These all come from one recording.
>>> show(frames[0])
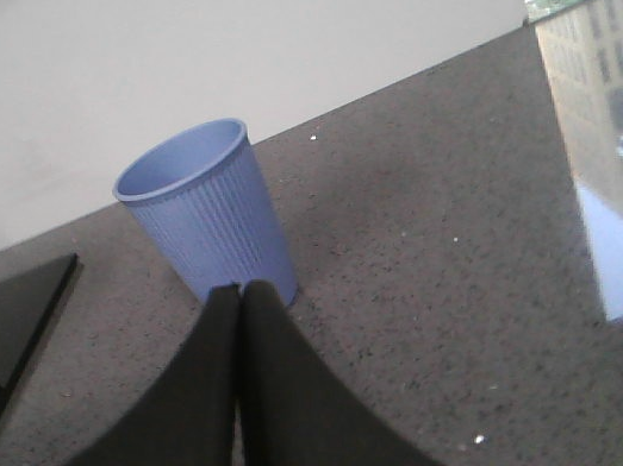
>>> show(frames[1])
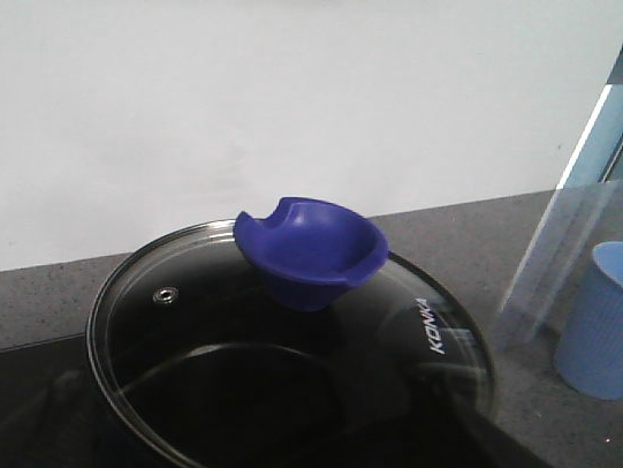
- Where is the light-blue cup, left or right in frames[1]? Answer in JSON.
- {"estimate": "right"}
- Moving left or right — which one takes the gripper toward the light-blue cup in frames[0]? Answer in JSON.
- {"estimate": "left"}
